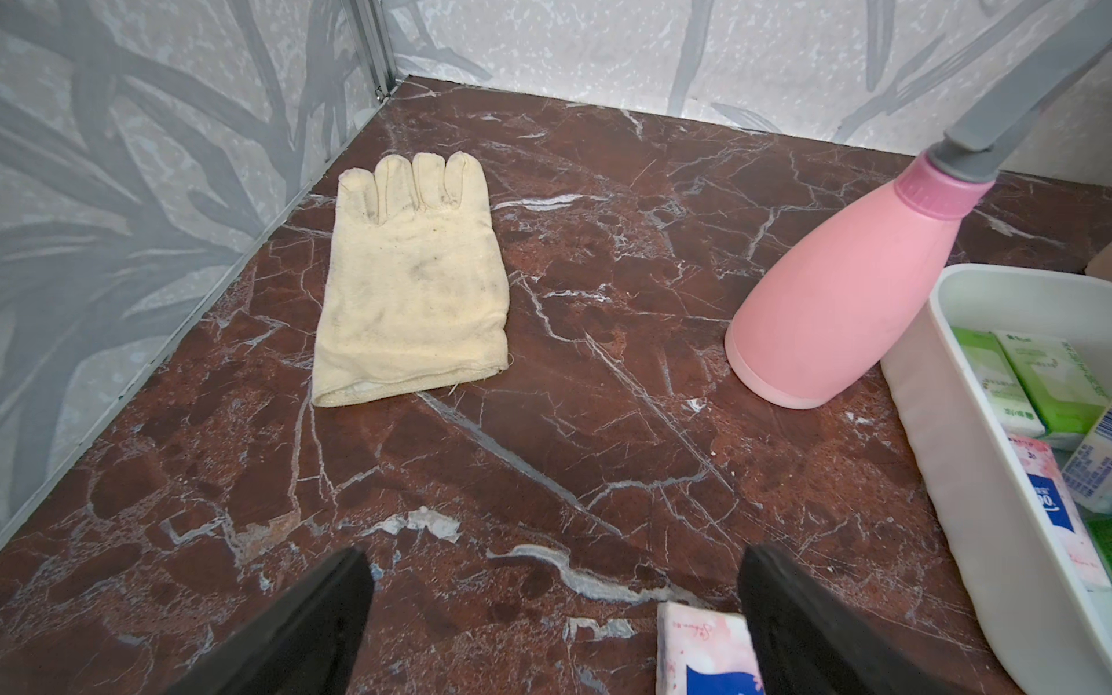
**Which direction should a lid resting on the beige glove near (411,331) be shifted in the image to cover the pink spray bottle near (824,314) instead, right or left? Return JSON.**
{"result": "right"}

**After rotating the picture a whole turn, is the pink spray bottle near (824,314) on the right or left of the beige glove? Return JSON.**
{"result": "right"}

